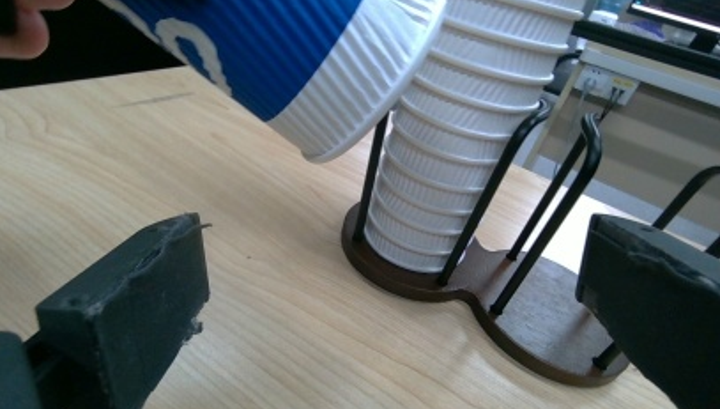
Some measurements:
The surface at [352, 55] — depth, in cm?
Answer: 10.3cm
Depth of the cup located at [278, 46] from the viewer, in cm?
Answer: 10.1cm
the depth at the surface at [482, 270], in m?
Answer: 0.273m
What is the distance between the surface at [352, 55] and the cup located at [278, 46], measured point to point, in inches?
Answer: 0.8in
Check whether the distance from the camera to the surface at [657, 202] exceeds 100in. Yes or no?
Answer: no
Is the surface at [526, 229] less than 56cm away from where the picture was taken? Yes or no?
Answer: yes
